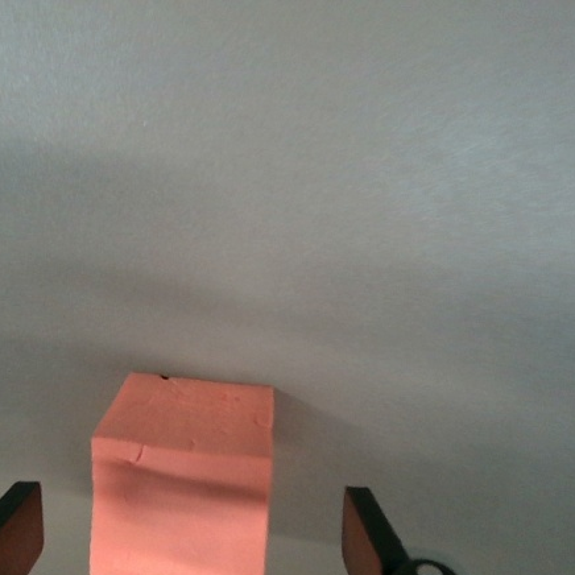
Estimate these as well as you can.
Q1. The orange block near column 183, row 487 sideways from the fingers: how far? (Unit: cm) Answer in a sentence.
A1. My estimate is 0.3 centimeters to the left.

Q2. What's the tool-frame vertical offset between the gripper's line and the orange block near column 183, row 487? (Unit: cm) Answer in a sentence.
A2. I'd say 0.8 centimeters up.

